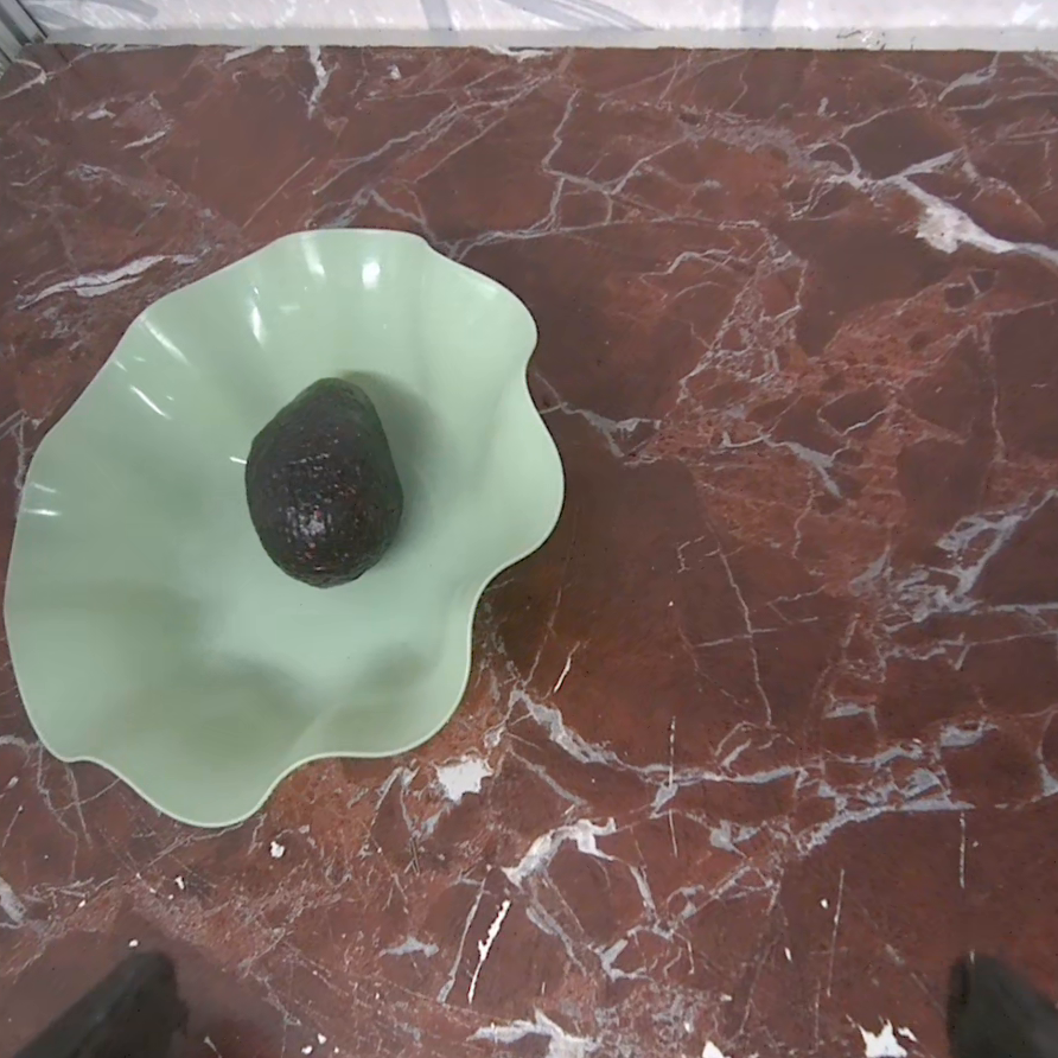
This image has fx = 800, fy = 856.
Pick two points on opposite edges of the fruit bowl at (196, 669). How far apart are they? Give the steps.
Real size ≈ 21.6 cm
Opposite edges: (134, 786), (426, 243)
Apparent size = √((426 - 134)² + (786 - 243)²) = 617 px
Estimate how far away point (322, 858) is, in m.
0.30
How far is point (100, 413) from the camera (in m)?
0.36
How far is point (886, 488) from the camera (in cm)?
30.7
